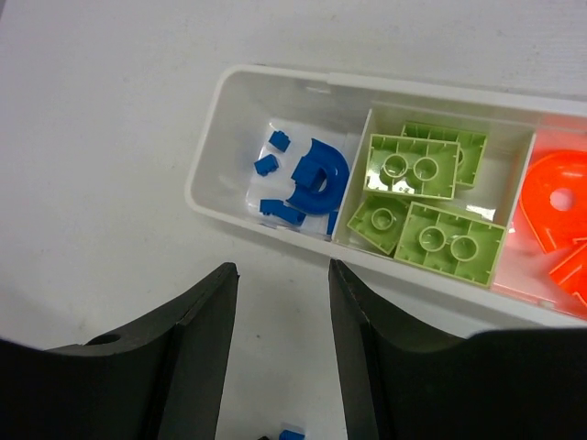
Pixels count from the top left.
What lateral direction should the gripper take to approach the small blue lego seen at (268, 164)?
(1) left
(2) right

(1)

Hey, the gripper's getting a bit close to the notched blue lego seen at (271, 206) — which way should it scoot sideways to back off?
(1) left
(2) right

(2)

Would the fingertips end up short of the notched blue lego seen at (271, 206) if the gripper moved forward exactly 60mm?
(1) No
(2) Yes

(2)

